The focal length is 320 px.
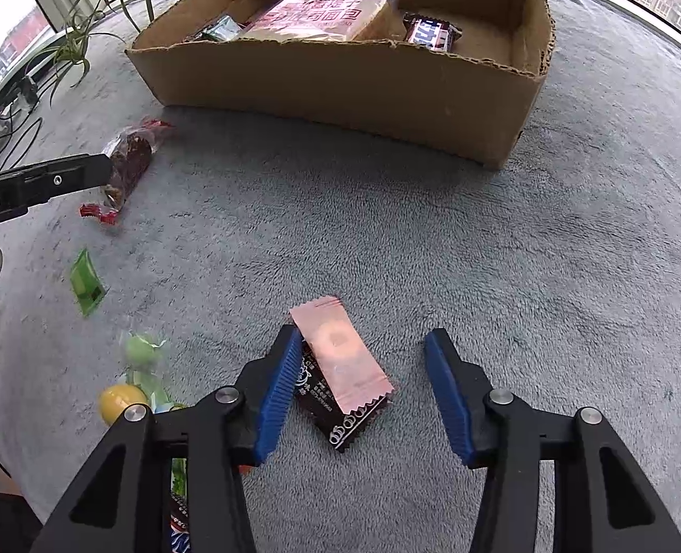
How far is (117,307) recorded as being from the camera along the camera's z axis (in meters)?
0.150

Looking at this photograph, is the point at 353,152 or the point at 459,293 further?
the point at 353,152

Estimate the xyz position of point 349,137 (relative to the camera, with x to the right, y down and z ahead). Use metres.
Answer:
(0.004, -0.075, 0.160)

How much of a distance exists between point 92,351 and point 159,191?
10.7cm

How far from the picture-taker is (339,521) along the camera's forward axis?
10.5 cm

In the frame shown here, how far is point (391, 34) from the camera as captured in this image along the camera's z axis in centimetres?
17.4

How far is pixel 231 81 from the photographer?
146 millimetres

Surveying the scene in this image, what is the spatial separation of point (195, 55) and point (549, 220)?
205 millimetres

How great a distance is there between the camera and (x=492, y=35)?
0.567 ft

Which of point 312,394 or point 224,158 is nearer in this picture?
point 312,394

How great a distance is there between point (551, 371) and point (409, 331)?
6.7 centimetres

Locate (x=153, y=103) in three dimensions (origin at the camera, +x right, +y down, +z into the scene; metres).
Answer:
(-0.160, -0.141, 0.205)

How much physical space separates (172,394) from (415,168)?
0.534ft

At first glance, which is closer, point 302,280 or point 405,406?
point 405,406

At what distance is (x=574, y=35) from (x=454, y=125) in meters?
0.246

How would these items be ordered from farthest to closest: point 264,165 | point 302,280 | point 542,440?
point 264,165
point 302,280
point 542,440

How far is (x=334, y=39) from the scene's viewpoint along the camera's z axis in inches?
5.30

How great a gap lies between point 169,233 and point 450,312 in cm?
15.0

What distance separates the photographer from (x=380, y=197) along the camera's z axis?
146mm

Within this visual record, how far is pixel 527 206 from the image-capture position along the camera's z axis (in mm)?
135

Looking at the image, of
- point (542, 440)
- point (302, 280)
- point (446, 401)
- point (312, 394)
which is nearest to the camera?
point (542, 440)

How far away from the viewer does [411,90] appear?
0.377ft

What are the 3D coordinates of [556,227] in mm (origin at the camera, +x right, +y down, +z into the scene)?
(106, -23, 130)
